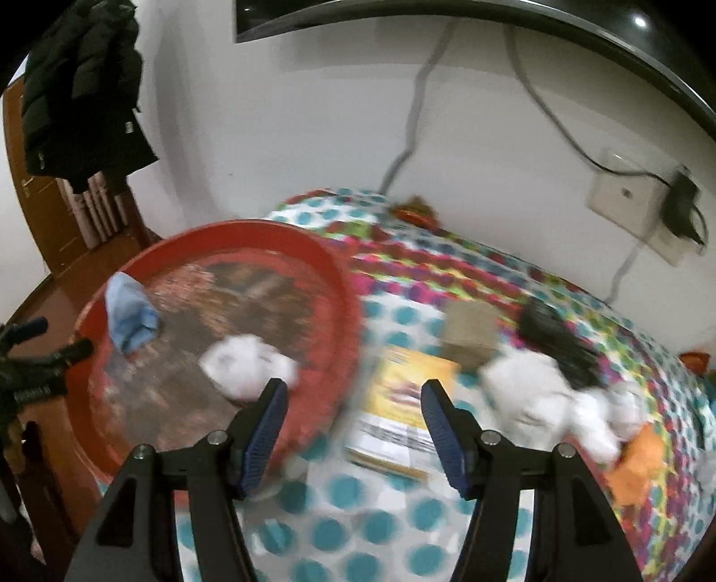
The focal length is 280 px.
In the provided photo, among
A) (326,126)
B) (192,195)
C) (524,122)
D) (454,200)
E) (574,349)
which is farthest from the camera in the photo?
(192,195)

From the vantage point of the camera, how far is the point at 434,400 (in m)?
0.099

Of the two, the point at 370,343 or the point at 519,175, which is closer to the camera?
the point at 370,343

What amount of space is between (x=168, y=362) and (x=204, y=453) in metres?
0.206

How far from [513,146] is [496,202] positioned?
8.4 centimetres

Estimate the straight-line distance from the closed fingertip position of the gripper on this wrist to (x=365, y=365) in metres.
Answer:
0.096

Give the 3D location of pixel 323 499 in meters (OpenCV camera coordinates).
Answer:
(-0.020, 0.125, 0.149)

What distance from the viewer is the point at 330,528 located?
134 mm

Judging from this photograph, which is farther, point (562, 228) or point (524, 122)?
point (562, 228)

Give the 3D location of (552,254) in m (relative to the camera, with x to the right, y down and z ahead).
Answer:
(0.272, -0.076, 0.299)

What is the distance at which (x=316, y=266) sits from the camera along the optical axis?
300 millimetres

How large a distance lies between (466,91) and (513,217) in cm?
17.9

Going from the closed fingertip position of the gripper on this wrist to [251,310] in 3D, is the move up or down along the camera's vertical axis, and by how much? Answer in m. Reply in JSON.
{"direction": "up", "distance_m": 0.035}

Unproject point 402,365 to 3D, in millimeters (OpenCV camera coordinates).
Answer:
(35, 40, 189)

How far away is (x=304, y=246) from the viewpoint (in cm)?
30.4

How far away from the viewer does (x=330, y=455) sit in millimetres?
171

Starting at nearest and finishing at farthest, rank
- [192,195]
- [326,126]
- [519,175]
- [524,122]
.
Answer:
[524,122], [519,175], [326,126], [192,195]

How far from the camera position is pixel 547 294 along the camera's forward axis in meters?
0.285

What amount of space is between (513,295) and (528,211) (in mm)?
119

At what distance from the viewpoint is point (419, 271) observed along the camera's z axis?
30.8 centimetres

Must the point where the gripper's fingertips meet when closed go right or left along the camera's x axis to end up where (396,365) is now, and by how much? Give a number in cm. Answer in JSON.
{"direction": "right", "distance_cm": 3.0}

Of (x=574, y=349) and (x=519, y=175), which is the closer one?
(x=574, y=349)

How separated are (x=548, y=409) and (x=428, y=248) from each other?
0.826 feet

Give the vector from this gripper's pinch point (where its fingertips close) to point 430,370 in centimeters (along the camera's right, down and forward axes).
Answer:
(5.3, 0.6, 5.7)

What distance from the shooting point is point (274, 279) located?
299 mm

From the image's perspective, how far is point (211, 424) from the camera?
181 millimetres

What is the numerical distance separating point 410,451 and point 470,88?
38.0 cm
